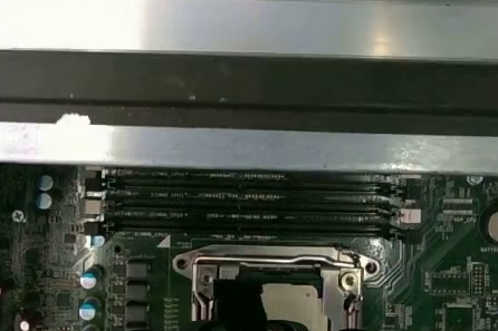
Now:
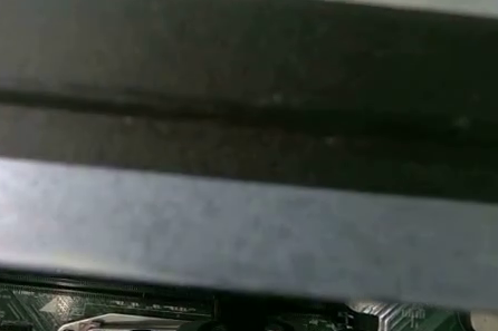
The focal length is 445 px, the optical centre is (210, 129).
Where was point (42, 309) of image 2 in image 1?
[159, 245]
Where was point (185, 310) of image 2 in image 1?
[269, 238]
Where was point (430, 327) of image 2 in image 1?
[457, 238]
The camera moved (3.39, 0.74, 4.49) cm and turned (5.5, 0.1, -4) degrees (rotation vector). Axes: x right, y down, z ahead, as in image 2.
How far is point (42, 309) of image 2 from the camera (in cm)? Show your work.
Same point in image 1: (159, 245)
Lens distortion: small
Corrected for the turn = (159, 245) rotated by (-5.5, -0.1, 4) degrees = (147, 288)
Parallax in x = 147 - 42 = 105 px
Pixels from centre = 147 - 210 = -63 px
Depth = (focal length * move right - pixels from centre * move ahead) / parallax = (445 * 3.39 - (-63) * 4.49) / 105 = (1508.55 - (-282.87)) / 105 = 1791.42 / 105 = 17.1 cm
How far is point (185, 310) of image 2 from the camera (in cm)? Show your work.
Same point in image 1: (269, 238)
Lens distortion: small
Corrected for the turn = (269, 238) rotated by (-5.5, -0.1, 4) degrees = (260, 288)
Parallax in x = 260 - 185 = 75 px
Pixels from centre = 260 - 210 = 50 px
Depth = (focal length * move right - pixels from centre * move ahead) / parallax = (445 * 3.39 - 50 * 4.49) / 75 = (1508.55 - 224.5) / 75 = 1284.05 / 75 = 17.1 cm
